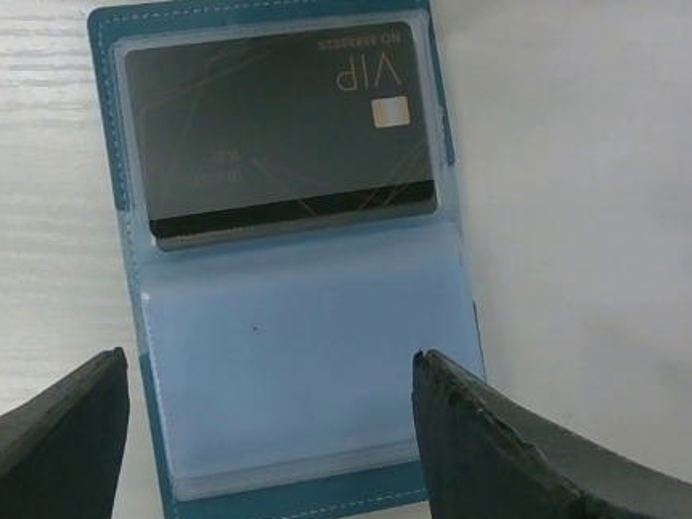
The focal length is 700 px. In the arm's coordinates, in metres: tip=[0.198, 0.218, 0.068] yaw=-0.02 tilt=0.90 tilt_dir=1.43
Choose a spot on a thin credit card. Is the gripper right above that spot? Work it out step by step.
Thin credit card: at (281, 129)
Where the gripper would land: (245, 345)
Offset right in the image: about 0.011 m
Offset up in the image: about 0.062 m
Image right, in the arm's axes = (cos(yaw), sin(yaw)) = (cos(-0.02), sin(-0.02)) = (1.000, -0.020)
Image up, in the arm's axes = (-sin(yaw), cos(yaw)) = (0.020, 1.000)
Move = offset right * image right + offset up * image up = 0.011 * (1.000, -0.020) + 0.062 * (0.020, 1.000) = (0.012, 0.062) m
Target = tip + move = (0.198, 0.218) + (0.012, 0.062) = (0.210, 0.280) m
Length of the move = sqrt(0.012^2 + 0.062^2) = 0.063 m
Lined up (within 0.02 m)? 0.063 >= 0.02, so no
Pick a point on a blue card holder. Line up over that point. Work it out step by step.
Blue card holder: at (286, 315)
Where the gripper would land: (245, 345)
Offset right in the image: about 0.012 m
Offset up in the image: about 0.009 m
Image right, in the arm's axes = (cos(yaw), sin(yaw)) = (cos(-0.02), sin(-0.02)) = (1.000, -0.020)
Image up, in the arm's axes = (-sin(yaw), cos(yaw)) = (0.020, 1.000)
Move = offset right * image right + offset up * image up = 0.012 * (1.000, -0.020) + 0.009 * (0.020, 1.000) = (0.012, 0.009) m
Target = tip + move = (0.198, 0.218) + (0.012, 0.009) = (0.210, 0.227) m
Length of the move = sqrt(0.012^2 + 0.009^2) = 0.015 m
Lined up before moving (within 0.02 m)? 0.015 < 0.02, so yes
